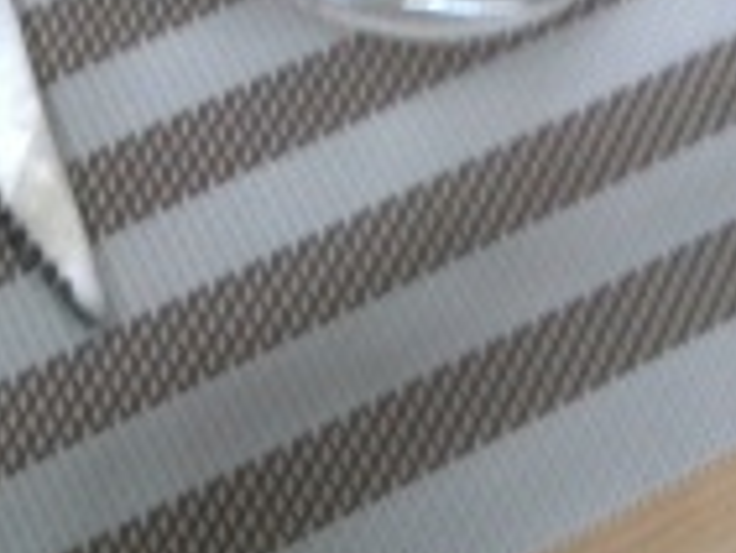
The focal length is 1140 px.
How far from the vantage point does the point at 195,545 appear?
14.2 cm

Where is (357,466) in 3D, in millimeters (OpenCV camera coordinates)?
(-1, 24, 145)

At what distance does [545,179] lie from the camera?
152mm

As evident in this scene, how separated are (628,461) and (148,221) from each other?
0.069 m

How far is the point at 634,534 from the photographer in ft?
0.479

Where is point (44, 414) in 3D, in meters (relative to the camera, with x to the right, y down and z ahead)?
(-0.041, 0.017, 0.144)

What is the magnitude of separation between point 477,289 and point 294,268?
0.024 meters

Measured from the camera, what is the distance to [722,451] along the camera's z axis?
0.148 m

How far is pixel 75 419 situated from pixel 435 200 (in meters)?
0.054

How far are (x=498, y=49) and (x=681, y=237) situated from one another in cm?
3.5

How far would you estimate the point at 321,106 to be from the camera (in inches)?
5.96

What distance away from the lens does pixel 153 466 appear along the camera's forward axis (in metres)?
0.144

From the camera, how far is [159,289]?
0.482 ft

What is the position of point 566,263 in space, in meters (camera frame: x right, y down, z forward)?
(0.026, -0.002, 0.150)

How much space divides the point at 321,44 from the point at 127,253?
0.038 metres

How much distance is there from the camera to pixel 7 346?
0.475 feet

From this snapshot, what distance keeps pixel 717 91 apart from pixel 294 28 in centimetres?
5.9

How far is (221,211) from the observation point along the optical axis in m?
0.149
